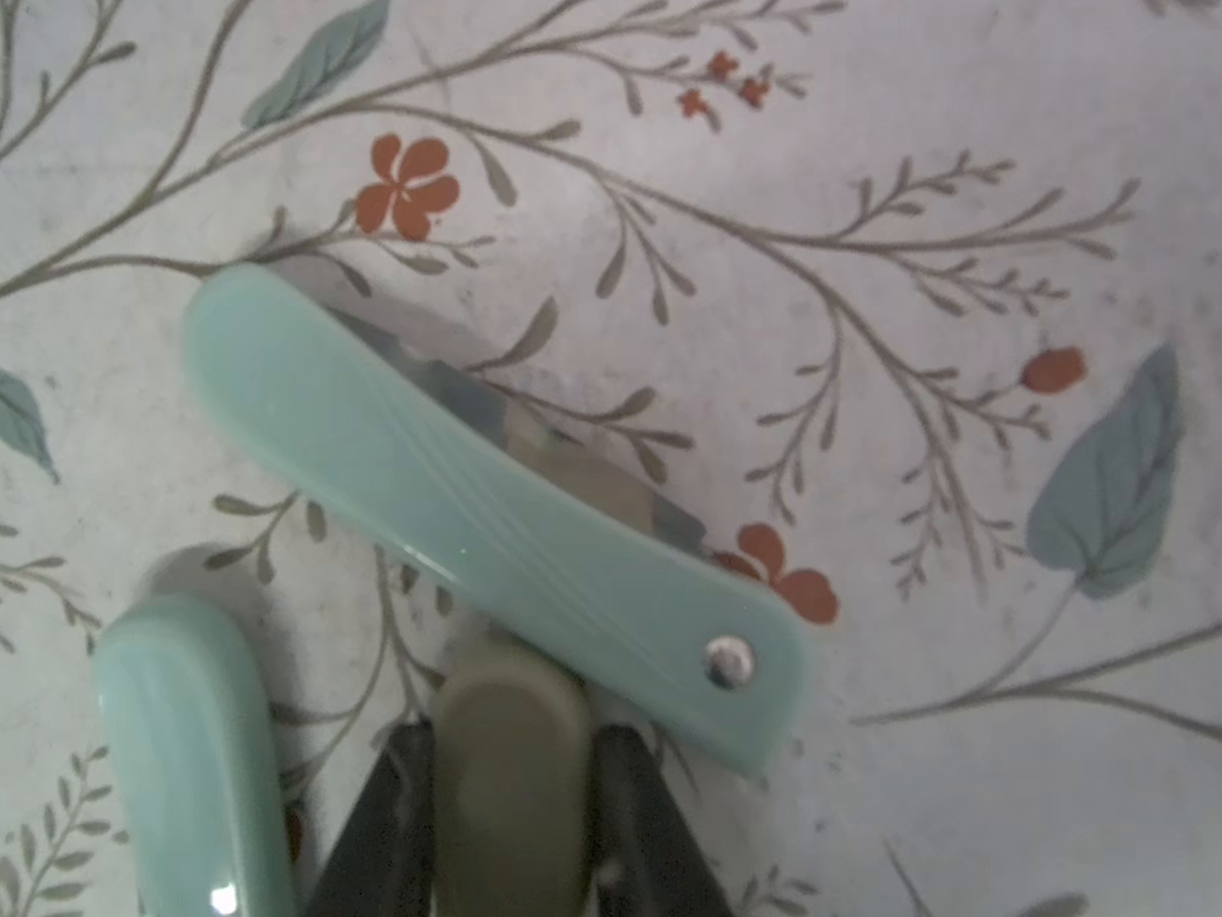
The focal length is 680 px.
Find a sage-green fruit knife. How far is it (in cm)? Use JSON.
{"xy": [432, 460], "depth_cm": 9.7}
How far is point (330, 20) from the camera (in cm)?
10.6
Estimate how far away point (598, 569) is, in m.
0.093
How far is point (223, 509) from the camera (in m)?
0.105
